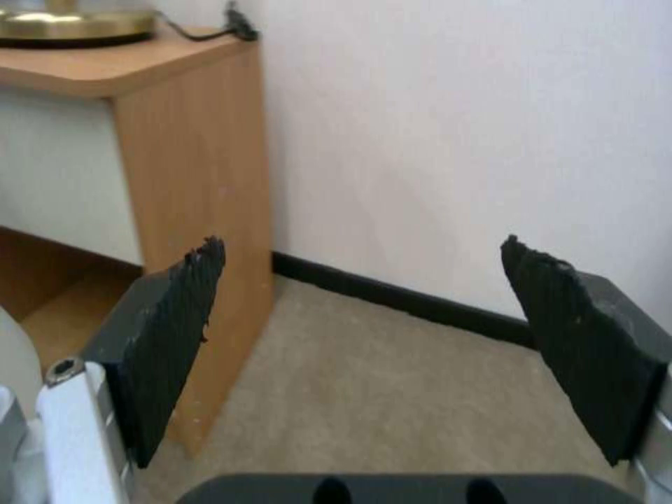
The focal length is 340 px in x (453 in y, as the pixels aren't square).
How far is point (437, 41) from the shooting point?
0.576 m

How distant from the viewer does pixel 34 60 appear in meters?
0.350

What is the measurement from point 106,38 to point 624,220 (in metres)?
0.818

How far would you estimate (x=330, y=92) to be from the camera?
26.49 inches

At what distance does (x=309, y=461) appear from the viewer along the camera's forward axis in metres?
0.573

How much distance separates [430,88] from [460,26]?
0.280ft

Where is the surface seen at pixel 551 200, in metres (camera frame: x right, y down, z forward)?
(0.390, -0.071, 0.617)

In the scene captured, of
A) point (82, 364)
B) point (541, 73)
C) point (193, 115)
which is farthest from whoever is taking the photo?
point (541, 73)

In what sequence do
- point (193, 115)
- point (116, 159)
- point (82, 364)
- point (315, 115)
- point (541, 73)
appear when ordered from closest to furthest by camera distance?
point (82, 364) < point (116, 159) < point (193, 115) < point (541, 73) < point (315, 115)

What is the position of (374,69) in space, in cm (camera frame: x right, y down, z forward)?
(6.8, -25.2, 62.8)

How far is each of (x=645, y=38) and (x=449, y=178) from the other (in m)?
0.308

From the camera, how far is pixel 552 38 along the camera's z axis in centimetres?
52.3

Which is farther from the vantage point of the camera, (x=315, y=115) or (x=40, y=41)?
(x=315, y=115)

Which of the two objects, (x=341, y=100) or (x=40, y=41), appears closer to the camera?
(x=40, y=41)

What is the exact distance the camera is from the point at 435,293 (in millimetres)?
779

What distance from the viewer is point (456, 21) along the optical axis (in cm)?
55.5

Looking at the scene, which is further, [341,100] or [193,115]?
[341,100]

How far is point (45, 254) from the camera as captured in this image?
654 millimetres

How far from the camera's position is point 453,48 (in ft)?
1.875

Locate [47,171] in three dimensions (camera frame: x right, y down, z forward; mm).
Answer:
(-321, -67, 375)

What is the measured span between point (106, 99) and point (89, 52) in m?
0.126

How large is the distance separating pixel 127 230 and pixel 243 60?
262 millimetres

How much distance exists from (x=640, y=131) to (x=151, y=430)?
710 millimetres
